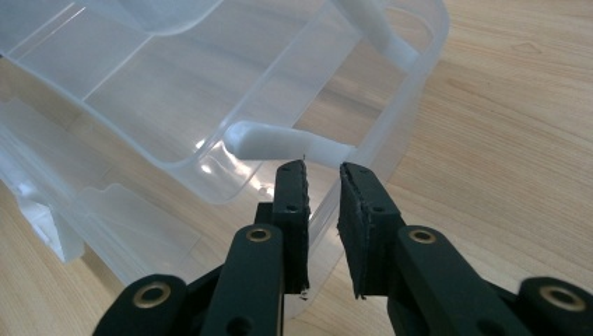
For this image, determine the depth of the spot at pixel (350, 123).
246 mm
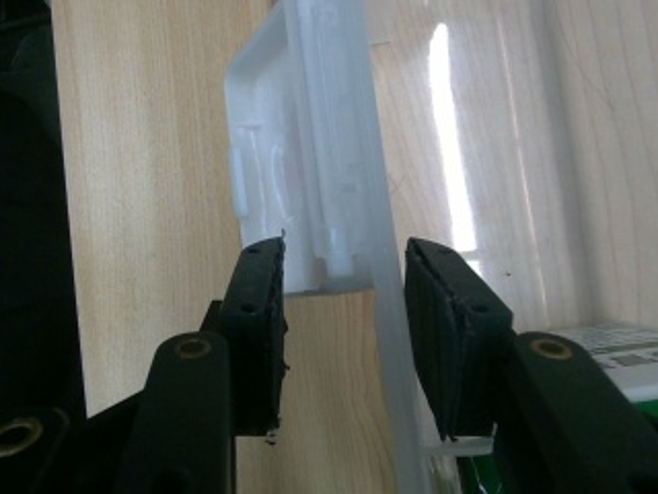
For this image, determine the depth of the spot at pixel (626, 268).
169 mm
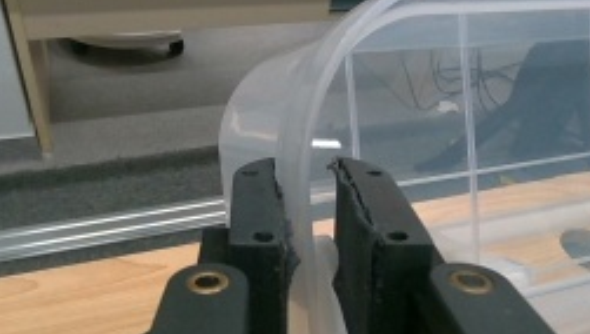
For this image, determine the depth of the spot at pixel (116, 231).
1152 mm
